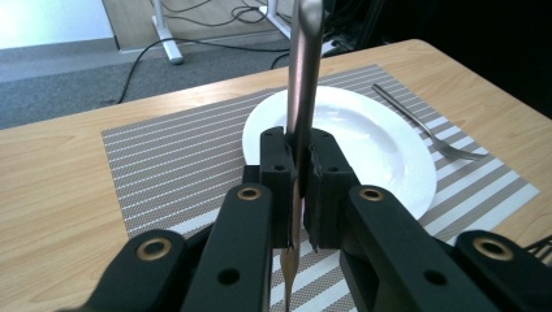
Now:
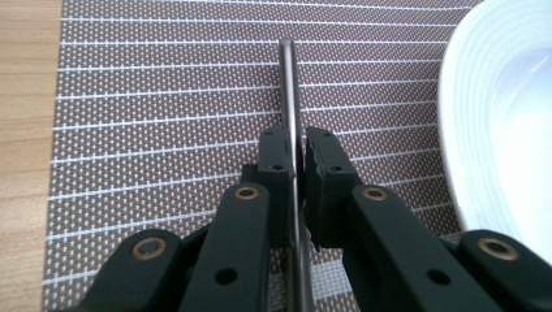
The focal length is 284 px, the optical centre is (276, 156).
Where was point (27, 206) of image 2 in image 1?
[114, 213]
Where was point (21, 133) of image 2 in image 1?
[105, 193]
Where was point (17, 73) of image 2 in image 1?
[97, 175]
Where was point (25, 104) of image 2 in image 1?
[103, 184]
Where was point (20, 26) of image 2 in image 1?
[92, 160]
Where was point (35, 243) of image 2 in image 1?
[121, 223]
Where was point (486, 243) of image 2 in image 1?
on the gripper
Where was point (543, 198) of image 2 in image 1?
hidden
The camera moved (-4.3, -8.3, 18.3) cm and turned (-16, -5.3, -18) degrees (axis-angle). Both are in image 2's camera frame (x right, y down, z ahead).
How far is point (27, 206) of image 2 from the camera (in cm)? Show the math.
Match in image 1: (114, 213)
Lens distortion: small
Corrected for the turn = (114, 213) rotated by (16, 5.3, 18) degrees = (149, 87)
Disparity in x = 149 - 27 = 122 px
Pixels from centre = 149 - 276 = -127 px
Depth = (focal length · move right - pixels from centre · move ahead) / disparity = (284 · (-4.3) - (-127) · 18.3) / 122 = (-1221.2 - (-2324.1)) / 122 = 1102.9 / 122 = 9.0 cm
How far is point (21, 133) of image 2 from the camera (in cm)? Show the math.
Match in image 1: (105, 193)
Lens distortion: small
Corrected for the turn = (105, 193) rotated by (16, 5.3, 18) degrees = (144, 65)
Disparity in x = 144 - 21 = 123 px
Pixels from centre = 144 - 276 = -132 px
Depth = (focal length · move right - pixels from centre · move ahead) / disparity = (284 · (-4.3) - (-132) · 18.3) / 123 = (-1221.2 - (-2415.6)) / 123 = 1194.4 / 123 = 9.7 cm
